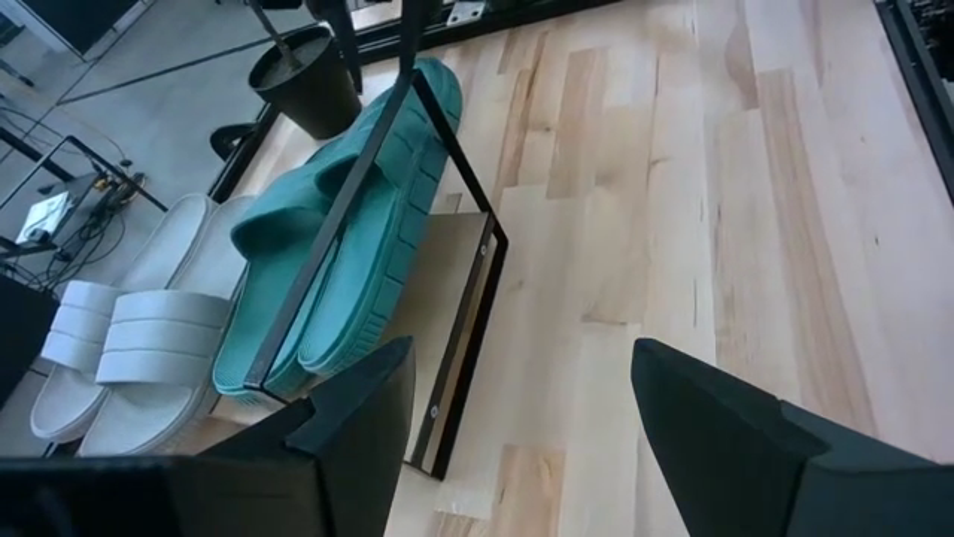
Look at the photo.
Prompt: Which way is the teal slide near (349, 305), left or right of the gripper jaws?
Response: Looks like left.

Prompt: Does aligning the hand with the strap near (184, 306) involve moving right? True or false?
Response: false

Prompt: remaining end effector advance to the teal slide near (349, 305)? In cm, please.
Response: 12.6cm along the approach axis.

